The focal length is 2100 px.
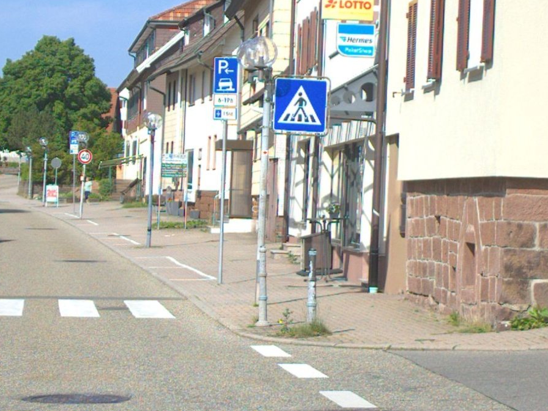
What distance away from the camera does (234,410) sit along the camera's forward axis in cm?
1466

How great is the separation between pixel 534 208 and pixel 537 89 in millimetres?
1271

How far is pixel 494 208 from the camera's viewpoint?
24.6m

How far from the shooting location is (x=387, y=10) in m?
33.1

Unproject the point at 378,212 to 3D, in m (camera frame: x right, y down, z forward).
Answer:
(1.74, 0.12, 35.00)

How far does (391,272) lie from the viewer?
32.1m

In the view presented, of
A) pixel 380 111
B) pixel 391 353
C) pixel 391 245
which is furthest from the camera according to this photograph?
pixel 380 111

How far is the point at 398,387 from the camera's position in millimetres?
16689

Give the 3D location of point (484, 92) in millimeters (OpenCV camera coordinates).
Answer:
(2480, -1332, 24965)

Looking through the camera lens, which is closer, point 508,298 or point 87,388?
point 87,388

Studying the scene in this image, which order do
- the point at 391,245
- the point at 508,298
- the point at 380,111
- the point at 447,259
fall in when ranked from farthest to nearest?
1. the point at 380,111
2. the point at 391,245
3. the point at 447,259
4. the point at 508,298

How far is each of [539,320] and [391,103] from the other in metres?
10.3

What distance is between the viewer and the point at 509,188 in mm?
23802

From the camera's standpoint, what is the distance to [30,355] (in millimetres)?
20037

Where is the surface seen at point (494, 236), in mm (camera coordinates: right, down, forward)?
(2572, 360, 24620)

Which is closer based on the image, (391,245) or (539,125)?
(539,125)

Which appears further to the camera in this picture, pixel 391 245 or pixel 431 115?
pixel 391 245

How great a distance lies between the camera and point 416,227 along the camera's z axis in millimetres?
31651

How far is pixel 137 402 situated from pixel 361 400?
1.66 metres

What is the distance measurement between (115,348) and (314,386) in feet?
15.2

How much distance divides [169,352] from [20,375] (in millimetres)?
3040

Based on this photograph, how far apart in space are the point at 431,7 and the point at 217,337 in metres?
8.68

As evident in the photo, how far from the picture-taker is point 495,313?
24.1 meters
